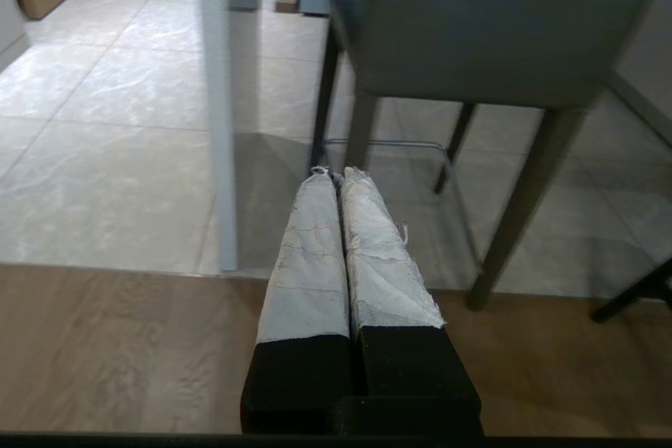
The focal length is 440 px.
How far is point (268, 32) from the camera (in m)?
2.138
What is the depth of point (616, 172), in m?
1.501
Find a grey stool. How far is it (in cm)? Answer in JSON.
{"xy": [474, 33], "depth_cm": 60.2}
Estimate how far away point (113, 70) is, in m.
1.776
